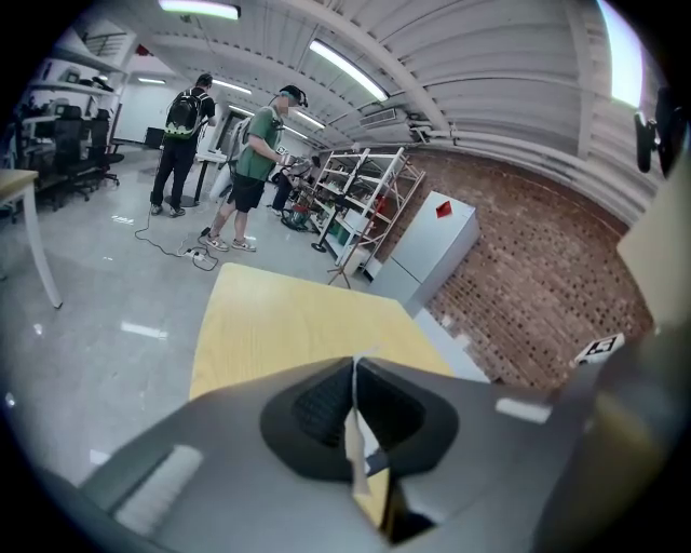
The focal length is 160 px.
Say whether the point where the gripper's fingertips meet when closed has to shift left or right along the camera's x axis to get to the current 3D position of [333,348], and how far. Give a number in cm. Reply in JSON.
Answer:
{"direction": "left", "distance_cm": 4.1}

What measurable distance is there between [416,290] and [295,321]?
1.41m

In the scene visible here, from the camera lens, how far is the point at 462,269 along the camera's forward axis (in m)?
1.69

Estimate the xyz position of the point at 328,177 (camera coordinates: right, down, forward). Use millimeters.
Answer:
(-623, -2887, 4329)

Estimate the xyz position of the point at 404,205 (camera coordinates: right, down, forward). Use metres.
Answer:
(0.864, -1.128, 2.419)

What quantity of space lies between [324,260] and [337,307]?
82.94 inches

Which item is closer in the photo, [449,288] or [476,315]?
[476,315]

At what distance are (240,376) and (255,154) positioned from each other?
5.181 ft

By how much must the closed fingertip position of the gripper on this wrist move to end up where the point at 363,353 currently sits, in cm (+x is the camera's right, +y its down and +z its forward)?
(2.1, 11.4, 22.3)

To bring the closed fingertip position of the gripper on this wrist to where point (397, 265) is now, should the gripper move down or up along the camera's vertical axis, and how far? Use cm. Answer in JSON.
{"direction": "up", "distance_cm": 17.3}

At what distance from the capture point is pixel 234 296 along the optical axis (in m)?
0.27

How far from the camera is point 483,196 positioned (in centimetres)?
156.1

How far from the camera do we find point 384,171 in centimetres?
276.4

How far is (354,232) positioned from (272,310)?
7.037 feet

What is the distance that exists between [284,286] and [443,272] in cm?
167.4

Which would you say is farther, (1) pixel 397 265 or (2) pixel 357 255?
(2) pixel 357 255

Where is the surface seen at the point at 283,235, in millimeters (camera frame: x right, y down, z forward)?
(-1082, -657, 2505)

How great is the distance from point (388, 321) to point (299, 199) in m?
5.04

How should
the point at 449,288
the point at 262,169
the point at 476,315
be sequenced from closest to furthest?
the point at 262,169 < the point at 476,315 < the point at 449,288

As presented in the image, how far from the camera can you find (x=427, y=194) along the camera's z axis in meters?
2.20

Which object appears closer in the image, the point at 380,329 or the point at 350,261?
the point at 380,329

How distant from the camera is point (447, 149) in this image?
6.265 ft

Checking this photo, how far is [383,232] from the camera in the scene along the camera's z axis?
2704mm

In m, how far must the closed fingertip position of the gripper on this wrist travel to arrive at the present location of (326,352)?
0.21

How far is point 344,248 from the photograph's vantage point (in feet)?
7.92

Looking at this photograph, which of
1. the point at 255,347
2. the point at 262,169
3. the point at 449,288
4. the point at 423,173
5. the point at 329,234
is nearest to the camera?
the point at 255,347

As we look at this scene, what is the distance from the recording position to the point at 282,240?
2.36 m
